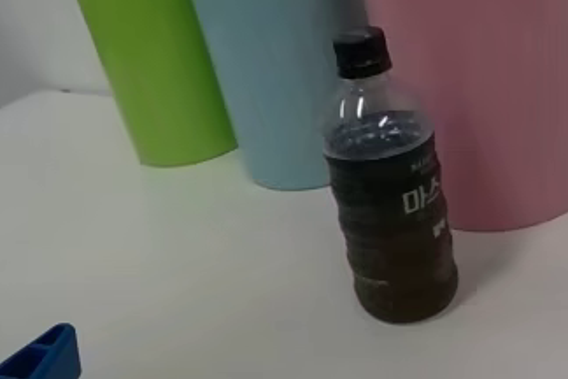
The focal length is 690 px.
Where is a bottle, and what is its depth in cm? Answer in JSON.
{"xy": [381, 162], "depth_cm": 38.9}
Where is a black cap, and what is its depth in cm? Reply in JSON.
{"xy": [362, 53], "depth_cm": 38.4}
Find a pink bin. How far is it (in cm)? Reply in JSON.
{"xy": [486, 14], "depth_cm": 44.1}
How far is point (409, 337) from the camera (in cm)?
42.6
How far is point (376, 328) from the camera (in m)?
0.440
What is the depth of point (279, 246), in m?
0.558
